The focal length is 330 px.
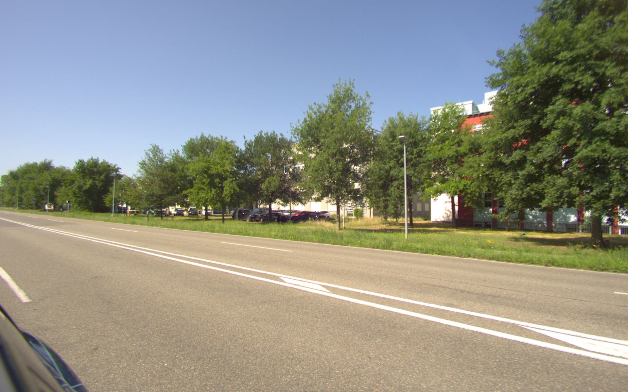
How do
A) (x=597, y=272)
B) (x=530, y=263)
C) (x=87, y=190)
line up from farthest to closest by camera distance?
(x=87, y=190)
(x=530, y=263)
(x=597, y=272)

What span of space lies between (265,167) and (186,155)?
14.5m

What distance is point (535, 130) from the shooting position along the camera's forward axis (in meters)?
15.5

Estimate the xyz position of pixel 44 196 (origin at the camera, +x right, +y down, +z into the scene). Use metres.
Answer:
(-62.11, 0.37, 76.68)

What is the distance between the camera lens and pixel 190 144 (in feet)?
146

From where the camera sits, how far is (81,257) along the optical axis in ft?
29.7

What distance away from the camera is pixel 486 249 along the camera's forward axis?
11768 mm

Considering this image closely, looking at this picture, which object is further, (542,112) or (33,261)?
(542,112)

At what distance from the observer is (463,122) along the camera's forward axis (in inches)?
1347

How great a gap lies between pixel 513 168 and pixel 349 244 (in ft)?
32.5

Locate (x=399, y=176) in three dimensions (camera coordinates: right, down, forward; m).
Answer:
(9.19, -1.79, 33.34)

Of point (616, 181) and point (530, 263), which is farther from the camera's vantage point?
point (616, 181)

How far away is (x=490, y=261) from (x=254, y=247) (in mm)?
7938

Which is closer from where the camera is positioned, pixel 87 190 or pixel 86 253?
pixel 86 253

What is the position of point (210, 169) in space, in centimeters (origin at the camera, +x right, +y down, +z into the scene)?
(-1008, -250, 3347)

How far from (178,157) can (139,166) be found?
287 inches

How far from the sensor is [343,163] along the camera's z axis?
23.7 metres

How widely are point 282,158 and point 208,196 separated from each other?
9589 mm

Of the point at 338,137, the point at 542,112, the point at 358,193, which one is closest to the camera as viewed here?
the point at 542,112

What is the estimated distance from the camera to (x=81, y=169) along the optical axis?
204ft

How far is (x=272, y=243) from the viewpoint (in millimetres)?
14493

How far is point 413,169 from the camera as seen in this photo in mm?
32761

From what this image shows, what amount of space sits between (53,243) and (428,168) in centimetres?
2891
